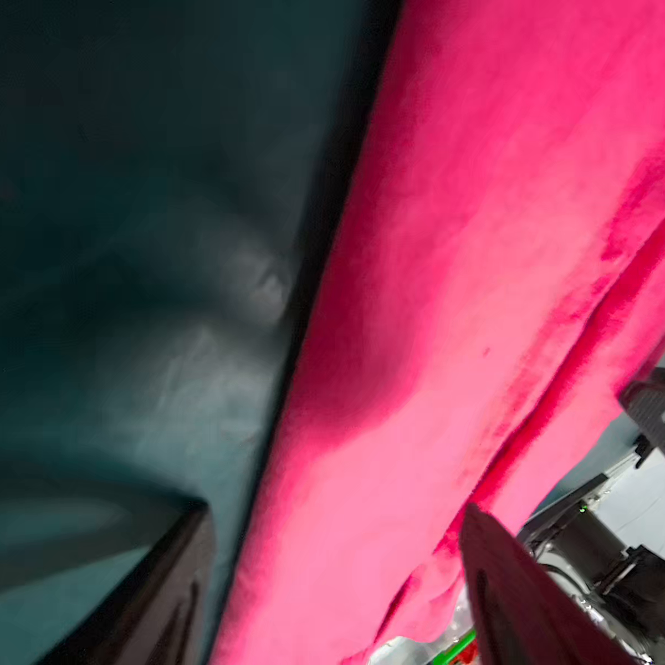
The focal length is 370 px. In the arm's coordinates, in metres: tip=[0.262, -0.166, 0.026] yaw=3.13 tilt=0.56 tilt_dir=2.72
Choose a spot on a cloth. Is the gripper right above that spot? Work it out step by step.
Cloth: pixel (474, 287)
Where the gripper would land: (317, 493)
Error right in the picture ≈ 0.048 m
Error up in the picture ≈ 0.046 m
Picture right, in the arm's axes = (cos(yaw), sin(yaw)) = (cos(3.13), sin(3.13)) = (-1.000, 0.012)
Picture up, in the arm's axes = (-sin(yaw), cos(yaw)) = (-0.012, -1.000)
Move = error right × picture right + error up × picture up = 0.048 × (-1.000, 0.012) + 0.046 × (-0.012, -1.000) = (-0.049, -0.045) m
New position = tip + move = (0.262, -0.166) + (-0.049, -0.045) = (0.213, -0.211) m
Distance to move = √((-0.049)² + (-0.045)²) = 0.067 m
Lined up (within 0.02 m)? 0.067 ≥ 0.02, so no
